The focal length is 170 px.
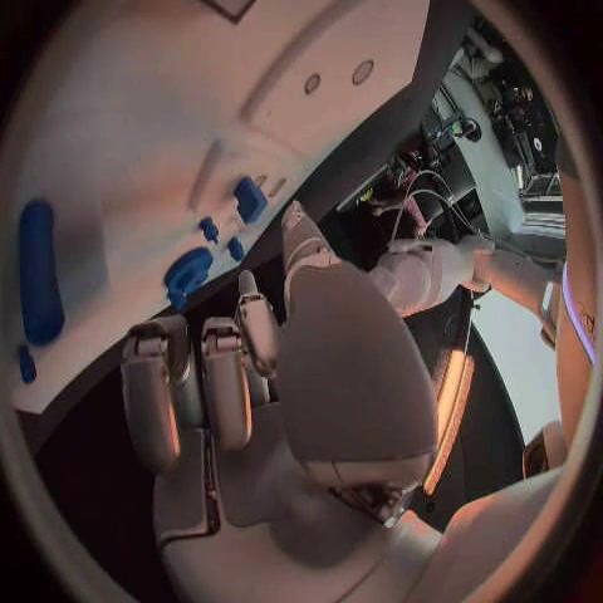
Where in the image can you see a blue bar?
[39, 270]

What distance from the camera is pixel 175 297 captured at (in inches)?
7.18

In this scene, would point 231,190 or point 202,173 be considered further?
point 231,190

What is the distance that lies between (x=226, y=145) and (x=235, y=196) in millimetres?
48

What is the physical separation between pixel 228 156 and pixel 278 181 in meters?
0.083

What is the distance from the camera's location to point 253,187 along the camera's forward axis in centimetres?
11.7

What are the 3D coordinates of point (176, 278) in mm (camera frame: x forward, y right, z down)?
(151, -126, -19)

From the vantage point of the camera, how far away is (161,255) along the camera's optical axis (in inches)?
4.63

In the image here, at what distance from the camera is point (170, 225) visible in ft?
0.332

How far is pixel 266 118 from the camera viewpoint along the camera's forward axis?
0.079 m

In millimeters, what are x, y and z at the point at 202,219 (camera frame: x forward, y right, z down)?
(131, -83, -58)

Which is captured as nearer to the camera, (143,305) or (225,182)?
(225,182)

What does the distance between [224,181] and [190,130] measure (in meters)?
0.046

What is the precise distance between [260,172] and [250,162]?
0.065 feet

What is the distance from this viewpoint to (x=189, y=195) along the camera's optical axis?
0.309 feet

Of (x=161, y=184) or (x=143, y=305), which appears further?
(x=143, y=305)

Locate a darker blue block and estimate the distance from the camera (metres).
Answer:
(249, 197), 0.117 metres

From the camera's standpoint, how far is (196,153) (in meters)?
0.072

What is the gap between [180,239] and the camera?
0.412ft
